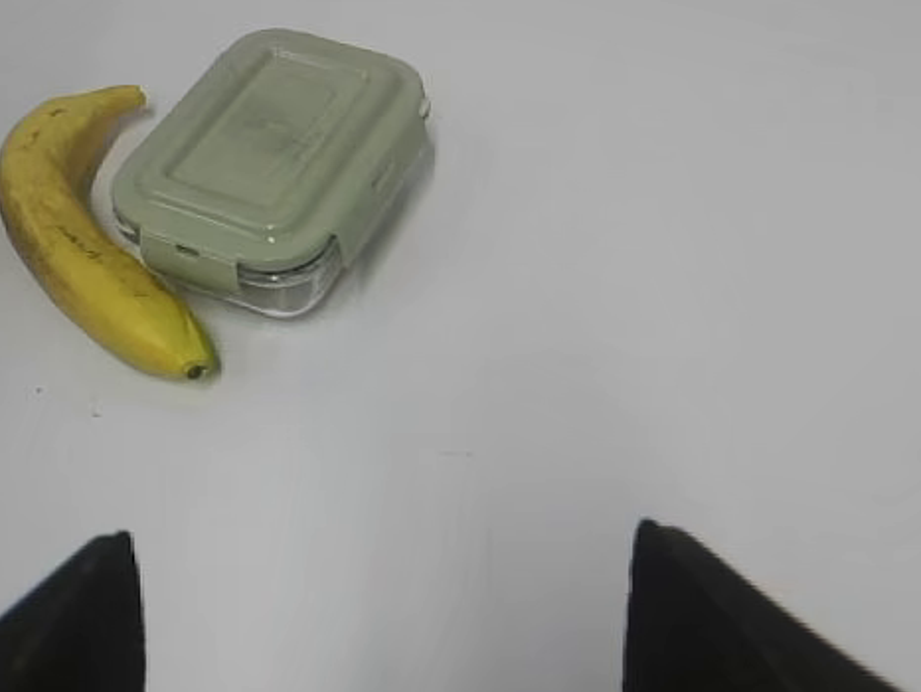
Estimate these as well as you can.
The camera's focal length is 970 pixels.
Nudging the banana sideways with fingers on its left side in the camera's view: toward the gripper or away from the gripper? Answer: toward the gripper
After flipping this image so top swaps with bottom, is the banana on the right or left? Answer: left
